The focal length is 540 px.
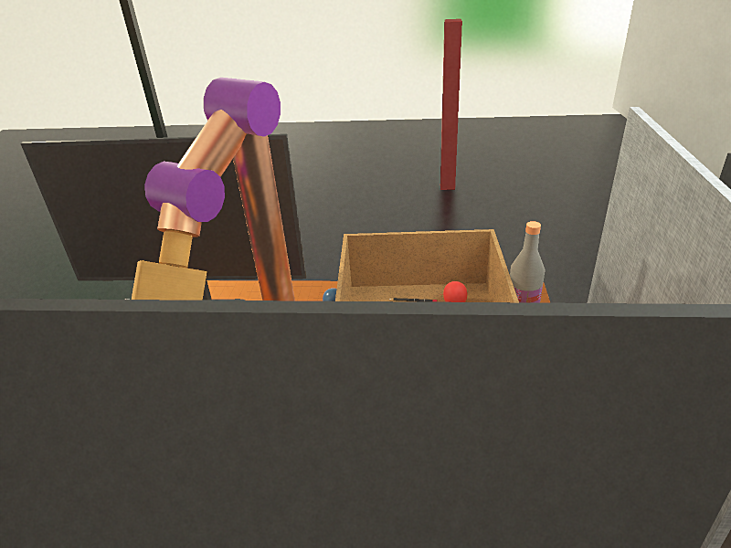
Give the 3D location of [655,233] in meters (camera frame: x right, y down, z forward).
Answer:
(0.594, -0.083, 1.110)

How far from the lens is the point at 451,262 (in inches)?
58.64

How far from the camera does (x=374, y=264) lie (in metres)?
1.500

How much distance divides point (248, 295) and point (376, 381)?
40.39 inches

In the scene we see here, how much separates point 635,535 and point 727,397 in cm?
25.2

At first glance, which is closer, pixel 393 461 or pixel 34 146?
pixel 393 461

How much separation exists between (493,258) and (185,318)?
0.994m

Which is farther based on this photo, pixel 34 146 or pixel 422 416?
pixel 34 146

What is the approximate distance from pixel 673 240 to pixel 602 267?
1.329 ft

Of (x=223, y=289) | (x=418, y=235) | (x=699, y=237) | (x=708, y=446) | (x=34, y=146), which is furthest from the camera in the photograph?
(x=223, y=289)

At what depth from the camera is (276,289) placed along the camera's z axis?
1.074 meters

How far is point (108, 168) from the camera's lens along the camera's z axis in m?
1.218

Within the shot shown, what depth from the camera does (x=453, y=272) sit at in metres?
1.508

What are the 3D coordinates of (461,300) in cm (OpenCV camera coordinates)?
(25.0, 7.0, 140.8)

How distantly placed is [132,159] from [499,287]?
0.901 meters

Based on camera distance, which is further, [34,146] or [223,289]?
[223,289]

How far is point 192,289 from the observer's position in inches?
34.84

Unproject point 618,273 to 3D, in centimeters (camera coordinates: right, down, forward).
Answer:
(61.4, -0.1, 131.9)

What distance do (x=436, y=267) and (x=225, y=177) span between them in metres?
0.617

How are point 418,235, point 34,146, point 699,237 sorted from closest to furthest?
point 699,237, point 34,146, point 418,235

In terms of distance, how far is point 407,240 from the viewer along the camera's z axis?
1.455 meters

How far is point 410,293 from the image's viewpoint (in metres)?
1.502

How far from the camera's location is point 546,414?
1.908 ft
